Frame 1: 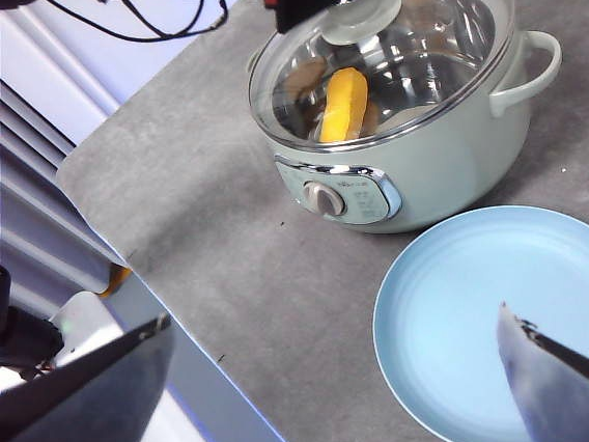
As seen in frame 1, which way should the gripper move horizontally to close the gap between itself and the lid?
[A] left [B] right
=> [B] right
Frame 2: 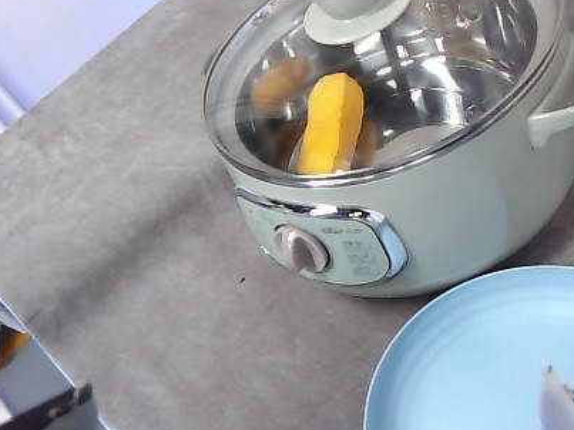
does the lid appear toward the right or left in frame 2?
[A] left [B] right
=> [B] right
